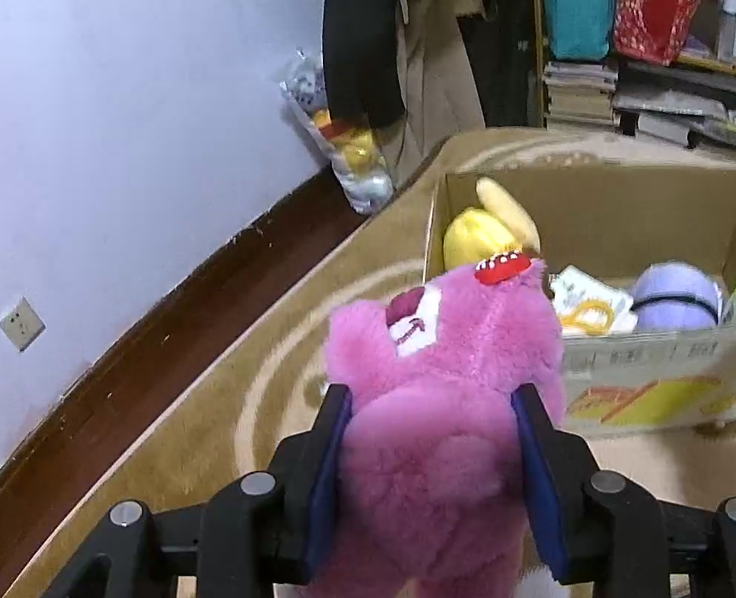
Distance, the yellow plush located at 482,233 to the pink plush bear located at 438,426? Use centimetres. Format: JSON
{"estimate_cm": 17.3}
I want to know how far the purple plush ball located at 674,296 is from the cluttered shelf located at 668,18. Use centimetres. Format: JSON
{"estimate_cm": 87.0}
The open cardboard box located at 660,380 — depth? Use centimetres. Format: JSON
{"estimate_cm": 19.5}
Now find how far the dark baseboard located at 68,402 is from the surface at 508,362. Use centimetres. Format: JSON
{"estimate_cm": 110.3}
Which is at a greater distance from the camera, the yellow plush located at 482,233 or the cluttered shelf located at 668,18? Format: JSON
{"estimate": "cluttered shelf"}
